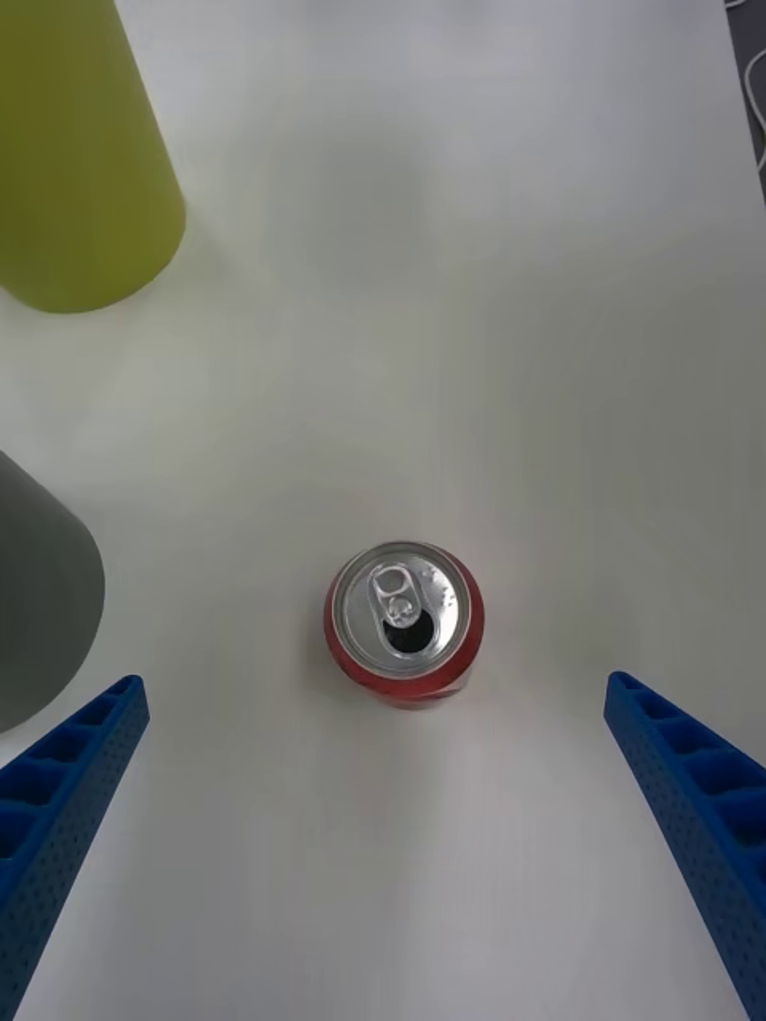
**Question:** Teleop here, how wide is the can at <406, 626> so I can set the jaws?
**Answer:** 6.4 centimetres

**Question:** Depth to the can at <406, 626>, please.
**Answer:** 24.5 centimetres

